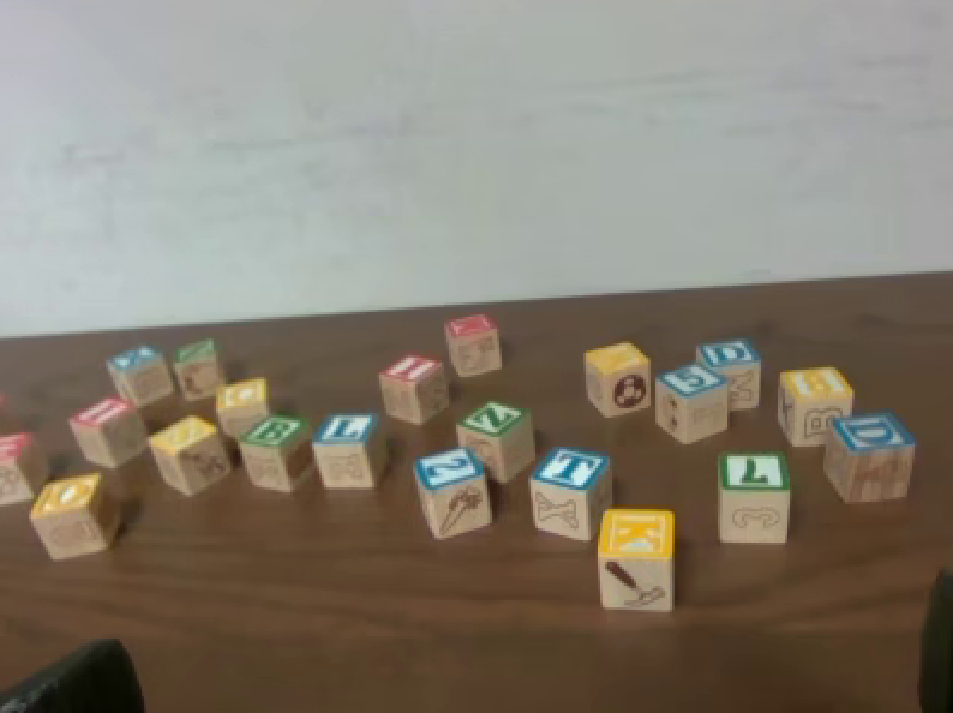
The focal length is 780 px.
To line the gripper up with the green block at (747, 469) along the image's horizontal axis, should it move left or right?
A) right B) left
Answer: A) right
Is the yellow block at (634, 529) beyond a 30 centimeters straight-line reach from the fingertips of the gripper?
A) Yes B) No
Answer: B) No
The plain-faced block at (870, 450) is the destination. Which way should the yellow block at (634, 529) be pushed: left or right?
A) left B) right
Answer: B) right
